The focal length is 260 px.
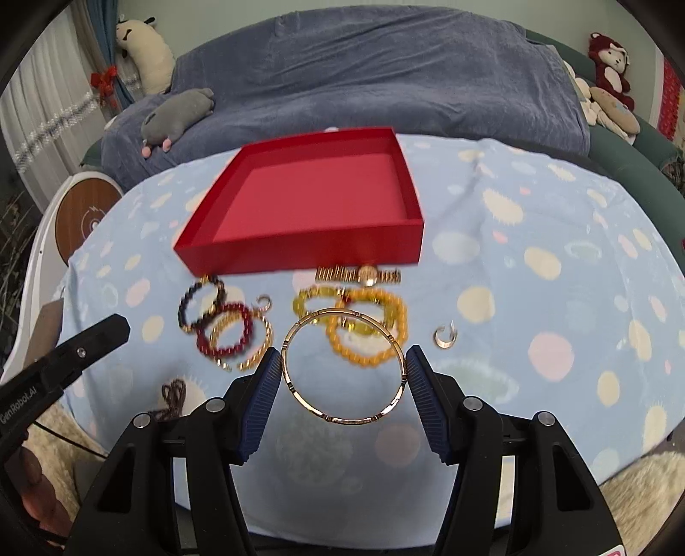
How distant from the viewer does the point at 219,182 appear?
311 mm

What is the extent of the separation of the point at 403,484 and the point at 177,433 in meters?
0.138

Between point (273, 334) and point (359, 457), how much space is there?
4.68 inches

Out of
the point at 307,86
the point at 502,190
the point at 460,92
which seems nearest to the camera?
the point at 502,190

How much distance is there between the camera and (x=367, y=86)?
87.1cm

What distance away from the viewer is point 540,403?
0.474 feet

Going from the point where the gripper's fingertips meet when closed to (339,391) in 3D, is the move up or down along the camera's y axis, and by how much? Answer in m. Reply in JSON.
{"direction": "down", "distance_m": 0.037}

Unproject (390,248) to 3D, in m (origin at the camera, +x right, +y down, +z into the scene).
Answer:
(0.040, -0.034, 0.225)

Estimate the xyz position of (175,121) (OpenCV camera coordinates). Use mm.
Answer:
(-756, -746, 834)

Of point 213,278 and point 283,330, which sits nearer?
point 283,330

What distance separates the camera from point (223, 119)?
0.895 meters

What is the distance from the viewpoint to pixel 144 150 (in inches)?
32.97

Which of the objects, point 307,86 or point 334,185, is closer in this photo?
point 334,185

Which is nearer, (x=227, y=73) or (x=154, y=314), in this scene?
(x=154, y=314)

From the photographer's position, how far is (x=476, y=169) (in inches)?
12.85

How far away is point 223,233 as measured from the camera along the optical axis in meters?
0.305

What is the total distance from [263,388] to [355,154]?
1.262 feet

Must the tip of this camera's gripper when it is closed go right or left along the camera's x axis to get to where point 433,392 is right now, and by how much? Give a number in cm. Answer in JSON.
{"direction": "right", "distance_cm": 3.0}

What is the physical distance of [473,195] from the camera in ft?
0.937

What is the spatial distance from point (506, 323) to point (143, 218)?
57.5cm

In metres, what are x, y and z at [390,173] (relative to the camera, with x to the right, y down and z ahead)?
(0.064, -0.157, 0.339)

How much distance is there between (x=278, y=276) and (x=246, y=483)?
185 millimetres

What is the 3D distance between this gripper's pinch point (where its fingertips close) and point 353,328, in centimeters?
7.7

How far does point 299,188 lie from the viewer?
1.129ft

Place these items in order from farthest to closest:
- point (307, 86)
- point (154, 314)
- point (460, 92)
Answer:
point (307, 86) → point (460, 92) → point (154, 314)

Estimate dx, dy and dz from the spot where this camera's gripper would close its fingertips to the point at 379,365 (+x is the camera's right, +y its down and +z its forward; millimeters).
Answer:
(25, 20, 57)

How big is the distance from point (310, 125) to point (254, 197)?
2.046 ft
